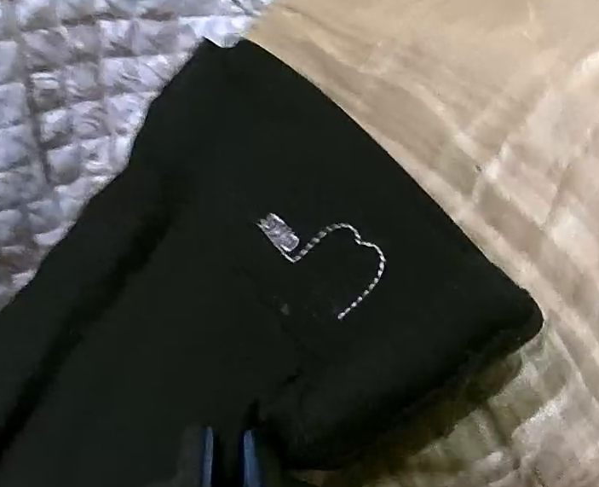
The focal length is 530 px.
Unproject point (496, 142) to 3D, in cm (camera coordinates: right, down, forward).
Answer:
(6.0, -3.1, 14.9)

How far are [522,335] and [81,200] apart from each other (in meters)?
0.392

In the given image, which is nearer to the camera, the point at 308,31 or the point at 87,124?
the point at 308,31

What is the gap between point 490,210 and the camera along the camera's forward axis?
0.462 feet

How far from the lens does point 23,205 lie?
0.389 meters

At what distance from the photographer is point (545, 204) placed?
5.04 inches

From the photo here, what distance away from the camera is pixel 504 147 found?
0.480 feet

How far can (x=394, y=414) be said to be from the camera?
0.110 meters

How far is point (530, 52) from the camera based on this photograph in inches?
6.22

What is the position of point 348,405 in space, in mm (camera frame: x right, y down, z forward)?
(11, 35, 110)

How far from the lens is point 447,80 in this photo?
0.178 meters

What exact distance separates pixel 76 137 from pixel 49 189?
49 mm

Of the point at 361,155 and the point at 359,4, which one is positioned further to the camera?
the point at 359,4

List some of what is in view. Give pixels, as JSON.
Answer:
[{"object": "pants", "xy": [226, 245]}]

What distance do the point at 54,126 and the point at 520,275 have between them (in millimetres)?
371

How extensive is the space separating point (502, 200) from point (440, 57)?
0.247ft

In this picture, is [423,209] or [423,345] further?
[423,209]

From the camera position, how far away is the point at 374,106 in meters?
0.201
